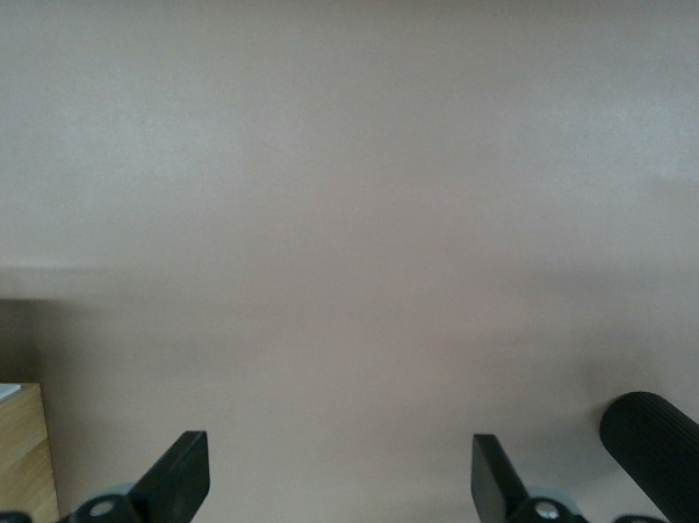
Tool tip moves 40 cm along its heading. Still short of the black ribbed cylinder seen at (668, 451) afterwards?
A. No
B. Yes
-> A
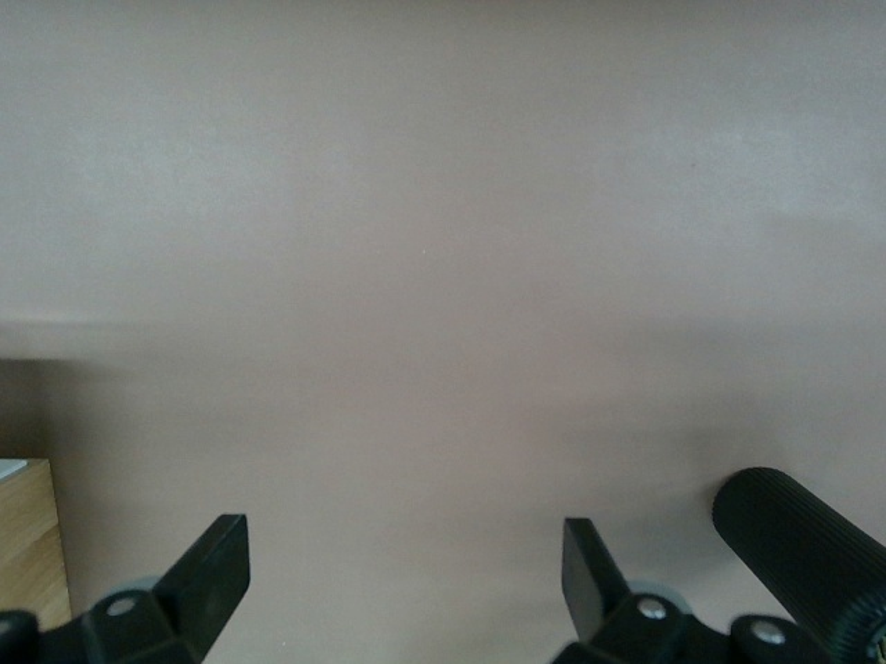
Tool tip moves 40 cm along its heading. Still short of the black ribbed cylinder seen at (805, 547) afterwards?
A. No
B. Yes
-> A
